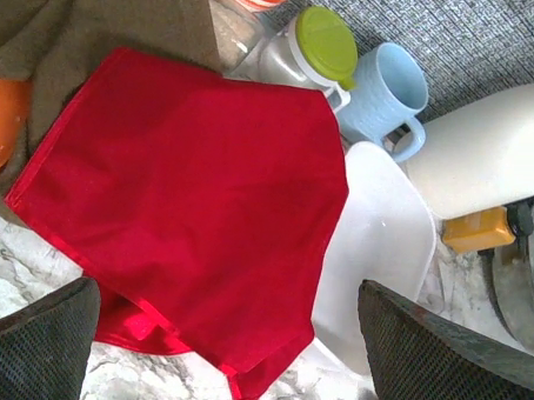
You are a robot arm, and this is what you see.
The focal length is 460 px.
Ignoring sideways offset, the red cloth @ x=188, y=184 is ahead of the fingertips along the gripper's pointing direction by 0.203 m.
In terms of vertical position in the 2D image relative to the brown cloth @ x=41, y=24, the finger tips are further down.
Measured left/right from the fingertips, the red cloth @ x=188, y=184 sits 0.030 m left.
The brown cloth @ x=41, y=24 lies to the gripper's left.
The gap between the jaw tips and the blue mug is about 0.435 m.
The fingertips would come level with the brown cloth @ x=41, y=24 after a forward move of 0.297 m.
